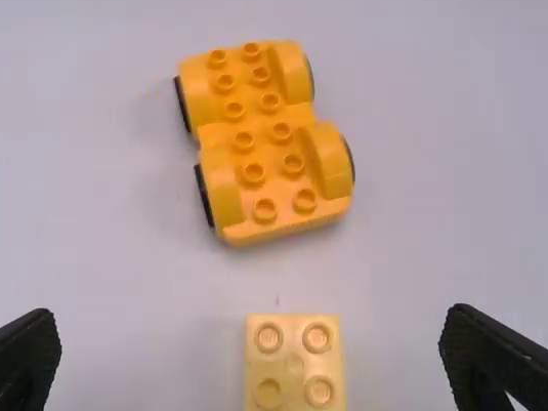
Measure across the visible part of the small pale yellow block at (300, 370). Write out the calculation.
Real size ≈ 3.2 cm
Edges: (244, 370), (344, 370)
Size in pixels = 344 - 244 = 100 px
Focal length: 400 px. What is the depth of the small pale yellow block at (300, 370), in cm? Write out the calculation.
Depth = focal length × real size / size in pixels = 400 × 3.2 / 100 = 12.8 cm
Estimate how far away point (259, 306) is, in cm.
15.7
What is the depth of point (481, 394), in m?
0.082
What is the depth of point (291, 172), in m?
0.157
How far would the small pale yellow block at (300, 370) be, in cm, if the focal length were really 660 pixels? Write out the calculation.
Depth = focal length × real size / size in pixels = 660 × 3.2 / 100 = 21.1 cm
